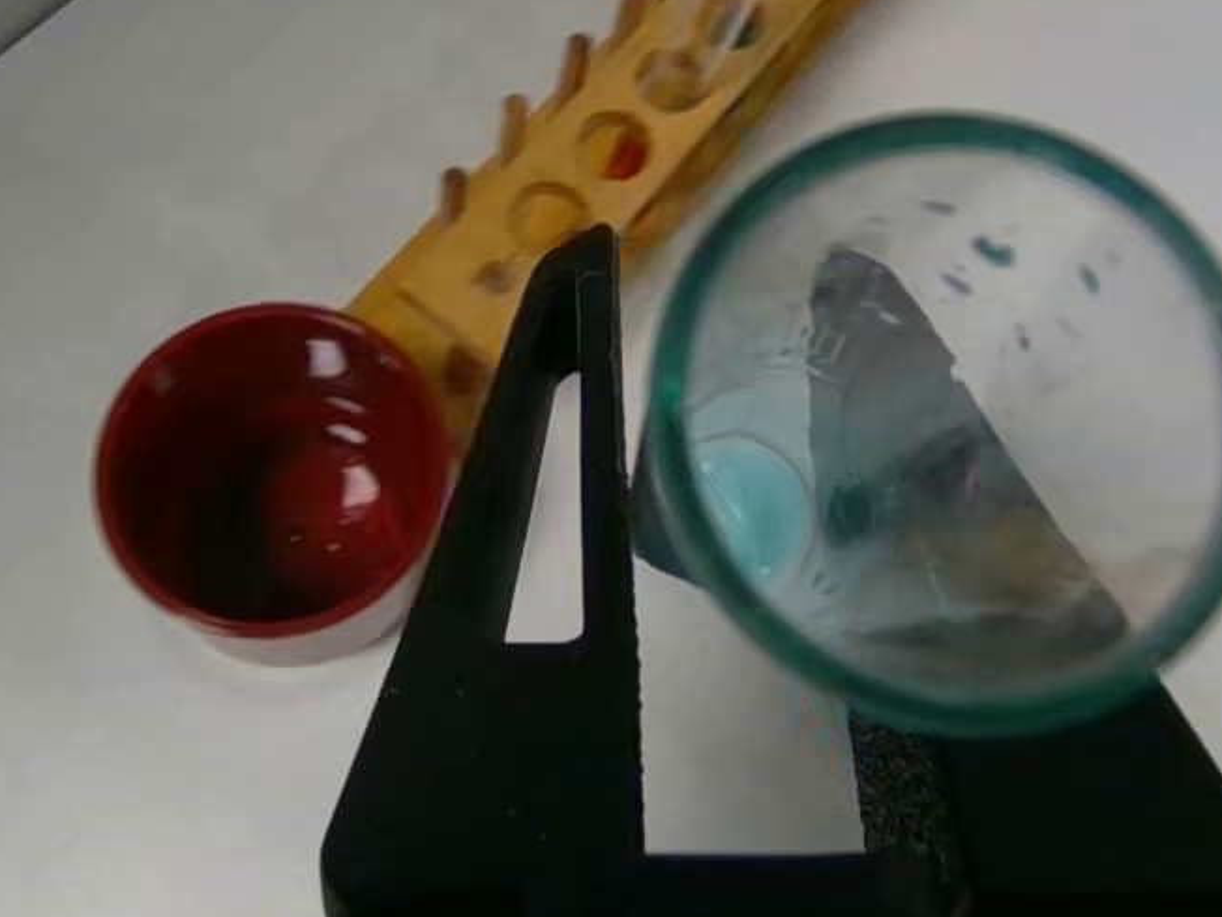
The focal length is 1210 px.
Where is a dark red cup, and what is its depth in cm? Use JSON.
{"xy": [274, 466], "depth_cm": 36.3}
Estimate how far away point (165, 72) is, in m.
0.420
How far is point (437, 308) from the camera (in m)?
0.307
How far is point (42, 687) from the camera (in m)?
0.338
